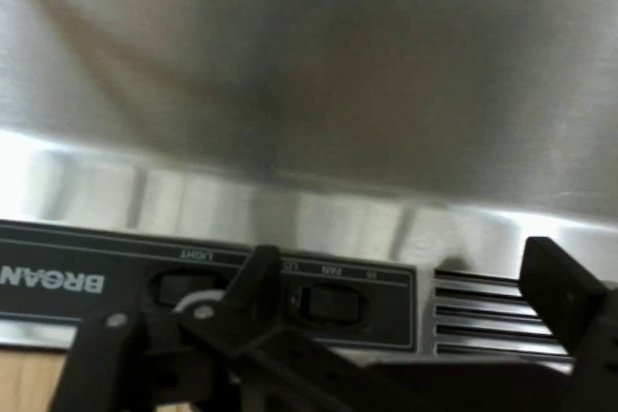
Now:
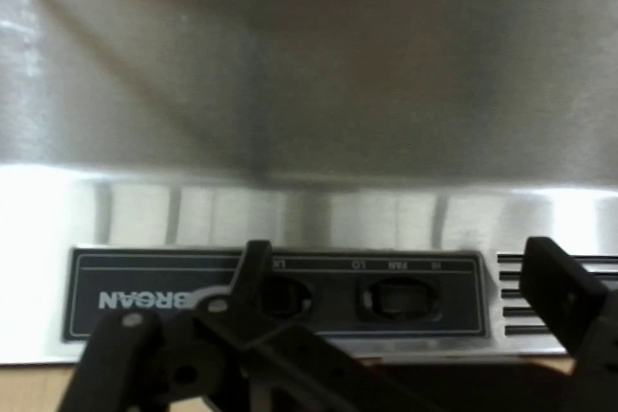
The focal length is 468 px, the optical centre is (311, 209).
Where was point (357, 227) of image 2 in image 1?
[293, 227]
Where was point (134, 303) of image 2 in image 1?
[39, 281]
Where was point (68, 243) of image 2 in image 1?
out of view
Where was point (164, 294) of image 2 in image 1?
[75, 275]
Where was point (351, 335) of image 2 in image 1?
hidden
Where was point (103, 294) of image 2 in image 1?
[6, 268]
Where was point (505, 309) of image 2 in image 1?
[438, 326]
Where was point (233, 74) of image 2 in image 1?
[170, 42]
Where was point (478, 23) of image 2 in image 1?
[418, 15]
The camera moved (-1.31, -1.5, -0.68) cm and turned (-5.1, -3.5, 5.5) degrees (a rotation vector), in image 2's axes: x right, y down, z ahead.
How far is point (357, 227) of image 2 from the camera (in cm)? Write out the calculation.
In image 1: (293, 227)
Lens distortion: small
With the camera's turn undone = (293, 227) rotated by (5.1, 3.5, -5.5) degrees = (321, 186)
Disparity in y = 186 − 227 = -41 px
Pixels from centre = 186 − 209 = -23 px
Depth = (focal length × move down − pixels from centre × move ahead) ÷ disparity = (468 × (-1.5) − (-23) × (-0.68)) ÷ (-41) = (-702 − 15.64) ÷ (-41) = -717.64 ÷ (-41) = 17.5 cm
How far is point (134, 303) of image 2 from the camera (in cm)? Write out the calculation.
In image 1: (39, 281)
Lens distortion: small
With the camera's turn undone = (39, 281) rotated by (5.1, 3.5, -5.5) degrees = (85, 260)
Disparity in x = 85 − 134 = -49 px
Pixels from centre = 85 − 311 = -226 px
Depth = (focal length × move right − pixels from centre × move ahead) ÷ disparity = (468 × (-1.31) − (-226) × (-0.68)) ÷ (-49) = (-613.08 − 153.68) ÷ (-49) = -766.76 ÷ (-49) = 15.6 cm
